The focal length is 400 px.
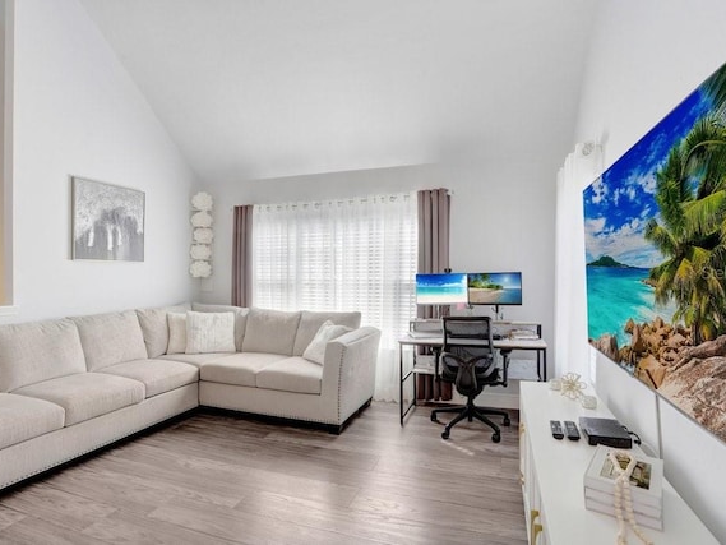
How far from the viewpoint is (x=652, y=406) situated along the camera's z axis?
5.00 ft

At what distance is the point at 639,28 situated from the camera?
1.80 m

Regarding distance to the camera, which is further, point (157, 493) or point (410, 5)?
point (410, 5)

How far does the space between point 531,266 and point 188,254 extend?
3.73 metres

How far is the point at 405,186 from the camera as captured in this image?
403cm

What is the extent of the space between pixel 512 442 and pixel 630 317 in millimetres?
1890

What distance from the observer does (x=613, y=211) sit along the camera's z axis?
1605 millimetres

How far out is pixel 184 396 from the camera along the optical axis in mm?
3411

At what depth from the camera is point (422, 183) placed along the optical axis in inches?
157

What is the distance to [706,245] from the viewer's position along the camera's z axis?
959 mm

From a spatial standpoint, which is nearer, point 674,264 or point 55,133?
point 674,264

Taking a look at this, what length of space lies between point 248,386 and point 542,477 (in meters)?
2.59

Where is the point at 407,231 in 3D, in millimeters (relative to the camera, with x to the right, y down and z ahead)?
(439, -401, 3953)

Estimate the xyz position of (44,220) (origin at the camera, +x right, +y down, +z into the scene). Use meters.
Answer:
(-2.50, -0.41, 3.20)

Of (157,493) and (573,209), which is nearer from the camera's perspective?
(157,493)

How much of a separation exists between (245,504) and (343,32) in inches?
126

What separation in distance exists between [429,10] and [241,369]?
3066 mm

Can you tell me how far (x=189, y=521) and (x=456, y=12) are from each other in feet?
11.4

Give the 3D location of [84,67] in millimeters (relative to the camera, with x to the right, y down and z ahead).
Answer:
(-2394, -1769, 3511)

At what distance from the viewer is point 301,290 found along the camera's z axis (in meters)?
4.35

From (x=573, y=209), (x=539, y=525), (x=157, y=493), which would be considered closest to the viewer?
(x=539, y=525)

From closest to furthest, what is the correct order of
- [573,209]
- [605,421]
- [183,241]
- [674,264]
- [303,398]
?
1. [674,264]
2. [605,421]
3. [573,209]
4. [303,398]
5. [183,241]

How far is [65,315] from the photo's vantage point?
3388mm
